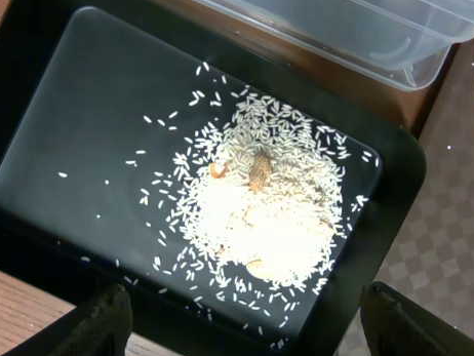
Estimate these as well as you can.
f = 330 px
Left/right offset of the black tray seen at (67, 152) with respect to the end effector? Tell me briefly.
It's 12.5 cm left.

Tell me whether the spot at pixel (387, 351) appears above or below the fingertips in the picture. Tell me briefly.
In the picture, the spot at pixel (387, 351) is below the fingertips.

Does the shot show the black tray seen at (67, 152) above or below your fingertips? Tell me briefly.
In the shot, the black tray seen at (67, 152) is above the fingertips.

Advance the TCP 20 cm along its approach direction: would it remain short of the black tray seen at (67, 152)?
no

